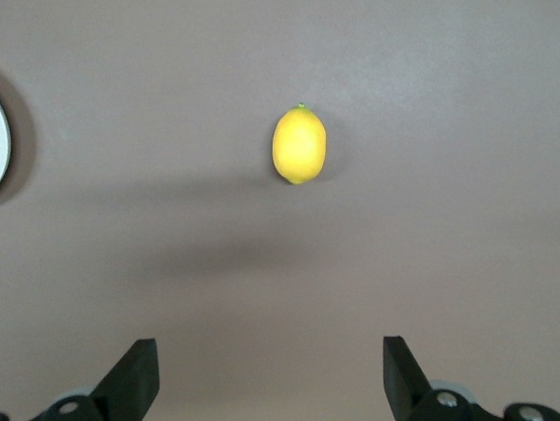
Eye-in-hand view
Give me the range from the camera to the lemon at (300, 145).
A. 42.5cm B. 65.1cm C. 27.7cm
A.
How far is the point at (96, 270) from where the picture was taken?
A. 53.5cm B. 28.0cm C. 196.4cm D. 102.5cm
A.
Depth reading at the point at (168, 209)?
A. 51.0cm B. 23.8cm C. 109.5cm
A.
